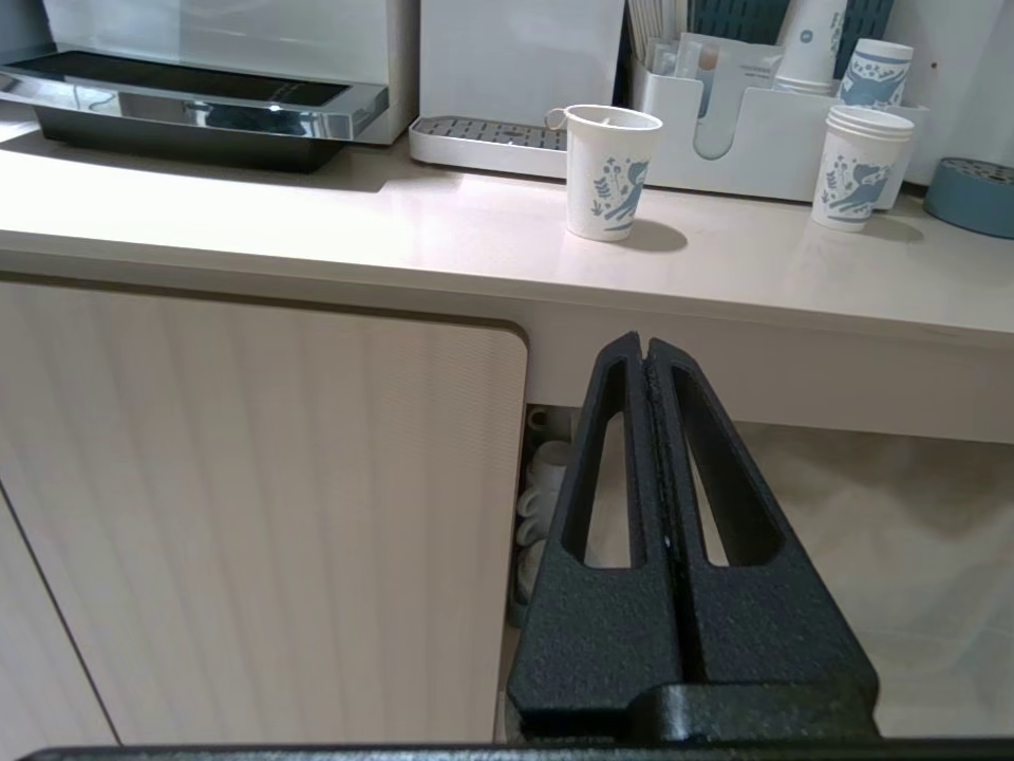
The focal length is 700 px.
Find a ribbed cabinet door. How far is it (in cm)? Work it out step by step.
Location: (224, 506)
Opposite edges: (13, 505), (507, 549)
Size in the image = √((507 − 13)² + (549 − 505)²) = 496 px
True size ≈ 40.4 cm
Distance from the camera = focal length × true size ÷ size in the image = 700 × 40.4 ÷ 496 = 57.0 cm
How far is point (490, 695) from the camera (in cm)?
72.2
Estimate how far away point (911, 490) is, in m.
0.79
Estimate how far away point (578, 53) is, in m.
0.69
